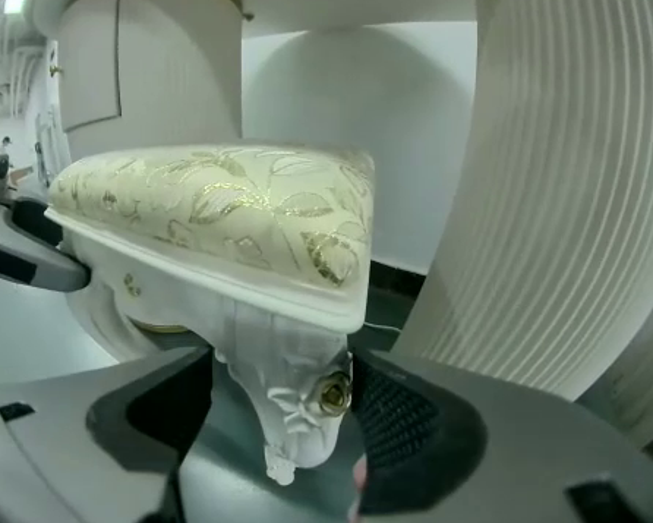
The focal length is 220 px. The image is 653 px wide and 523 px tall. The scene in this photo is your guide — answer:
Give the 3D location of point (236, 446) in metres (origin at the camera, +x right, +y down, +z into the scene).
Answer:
(-0.137, 0.322, 0.304)

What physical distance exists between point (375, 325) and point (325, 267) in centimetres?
54.1

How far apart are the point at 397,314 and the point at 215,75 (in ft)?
2.238

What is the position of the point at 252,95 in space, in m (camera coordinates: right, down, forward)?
(-0.203, -0.496, 0.531)

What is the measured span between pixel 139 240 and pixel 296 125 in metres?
0.618

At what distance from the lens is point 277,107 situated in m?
0.545

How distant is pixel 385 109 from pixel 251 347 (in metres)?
0.595

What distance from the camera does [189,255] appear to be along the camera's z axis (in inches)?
2.66

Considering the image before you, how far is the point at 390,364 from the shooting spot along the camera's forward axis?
8.0 cm

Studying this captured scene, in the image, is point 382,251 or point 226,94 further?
point 382,251

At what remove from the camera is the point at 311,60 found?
1.489ft

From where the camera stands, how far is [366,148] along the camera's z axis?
1.773 feet

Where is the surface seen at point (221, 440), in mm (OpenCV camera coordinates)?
(-165, 318, 305)

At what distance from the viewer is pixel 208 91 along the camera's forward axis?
0.274 metres

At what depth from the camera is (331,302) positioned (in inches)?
2.54

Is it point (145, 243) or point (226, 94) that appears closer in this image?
point (145, 243)

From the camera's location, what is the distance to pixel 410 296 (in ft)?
2.192

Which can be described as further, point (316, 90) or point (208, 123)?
point (316, 90)

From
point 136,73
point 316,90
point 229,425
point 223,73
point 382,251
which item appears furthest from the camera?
point 382,251

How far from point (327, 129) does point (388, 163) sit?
0.187 meters

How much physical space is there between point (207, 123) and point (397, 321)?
2.047 ft

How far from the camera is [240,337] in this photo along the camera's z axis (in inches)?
3.12

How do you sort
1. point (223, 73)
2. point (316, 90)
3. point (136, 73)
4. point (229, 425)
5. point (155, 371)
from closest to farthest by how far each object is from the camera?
point (155, 371), point (136, 73), point (223, 73), point (229, 425), point (316, 90)
